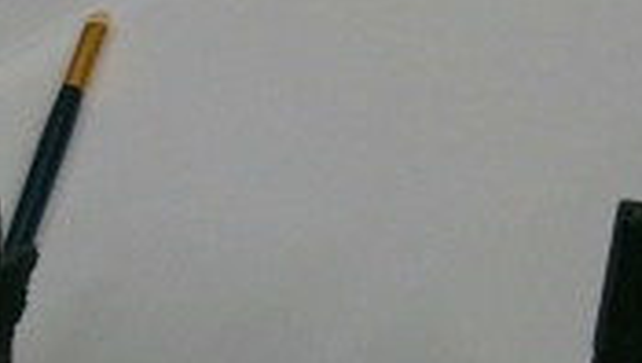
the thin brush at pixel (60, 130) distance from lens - 22.6 centimetres
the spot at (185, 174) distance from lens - 22.8 centimetres
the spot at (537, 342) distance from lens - 20.5 centimetres
